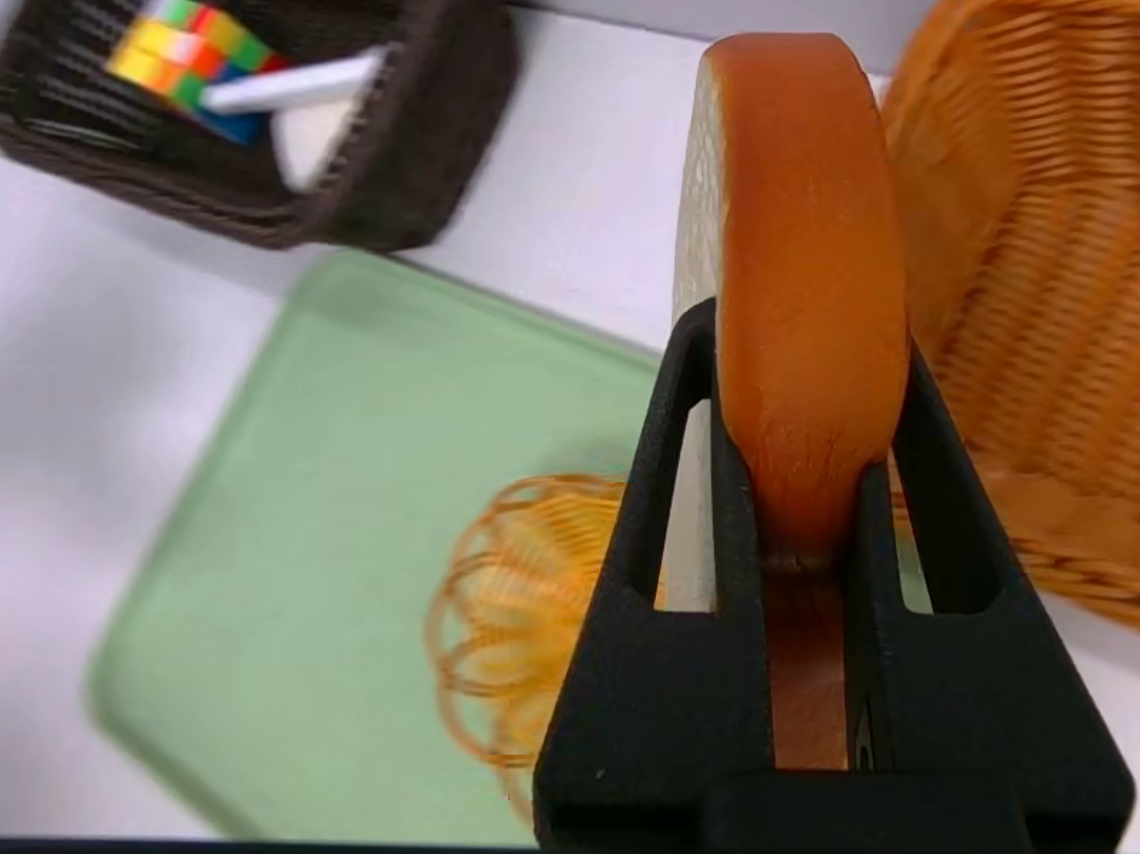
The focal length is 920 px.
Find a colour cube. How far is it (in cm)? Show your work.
Location: (189, 50)
Edges: (176, 108), (229, 16)
Span in pixels = √((229 − 176)² + (108 − 16)²) = 106 px
True span ≈ 5.9 cm
Depth = focal length × true span ÷ span in pixels = 920 × 5.9 ÷ 106 = 51.2 cm
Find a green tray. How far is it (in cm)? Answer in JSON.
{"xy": [423, 395], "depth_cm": 45.5}
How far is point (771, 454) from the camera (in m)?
0.094
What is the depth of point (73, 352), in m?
0.560
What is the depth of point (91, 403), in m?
0.538
